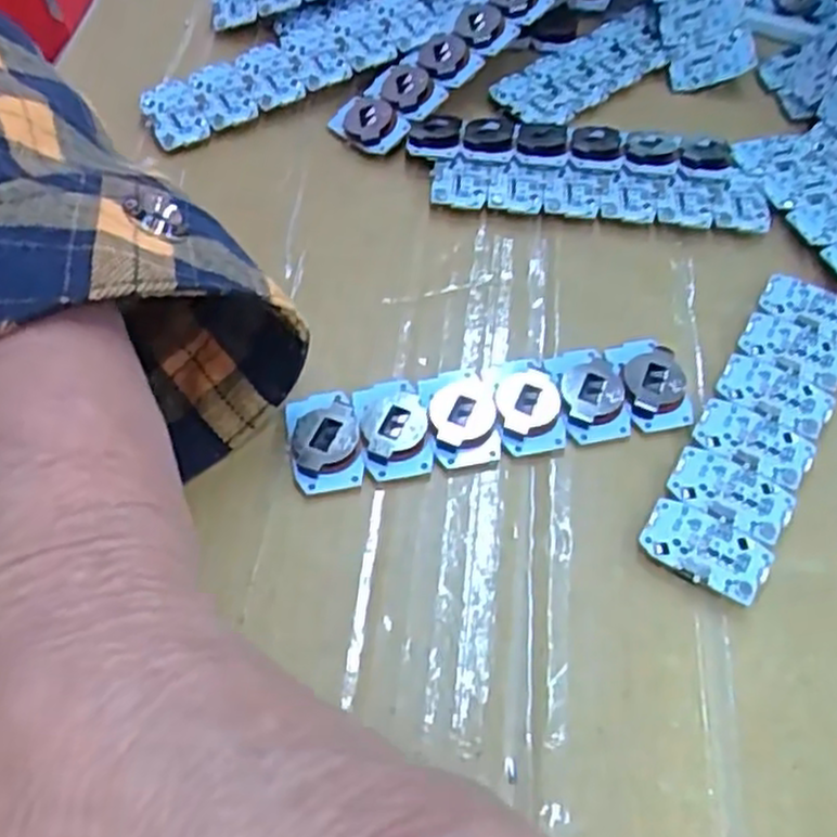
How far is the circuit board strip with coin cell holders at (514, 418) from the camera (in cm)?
22.5
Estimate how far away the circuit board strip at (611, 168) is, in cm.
27.9
